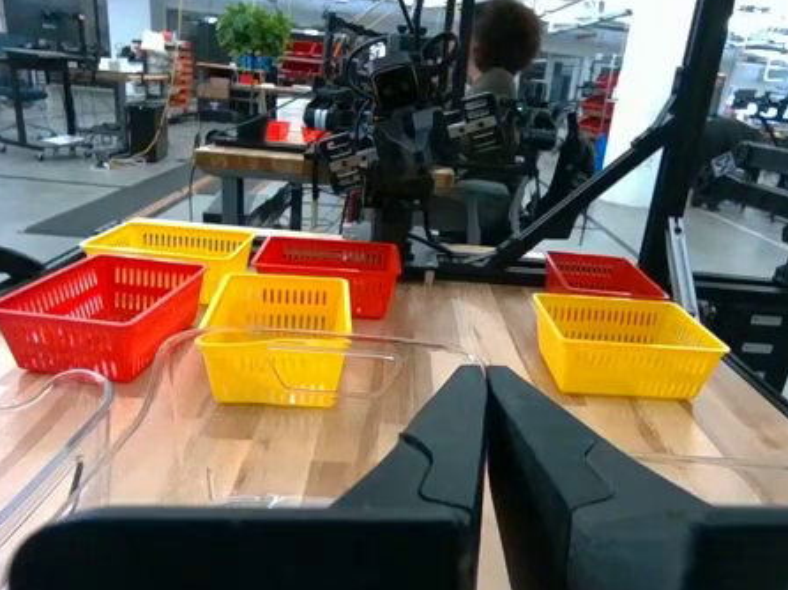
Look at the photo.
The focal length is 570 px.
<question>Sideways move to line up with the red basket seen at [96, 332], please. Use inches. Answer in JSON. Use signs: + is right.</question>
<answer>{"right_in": -10.6}</answer>
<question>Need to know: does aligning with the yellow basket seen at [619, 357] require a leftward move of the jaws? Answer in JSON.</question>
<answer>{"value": false}</answer>
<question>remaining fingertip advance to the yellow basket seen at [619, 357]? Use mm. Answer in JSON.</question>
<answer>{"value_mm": 355}</answer>
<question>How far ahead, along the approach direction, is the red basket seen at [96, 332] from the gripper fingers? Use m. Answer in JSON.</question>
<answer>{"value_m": 0.295}</answer>
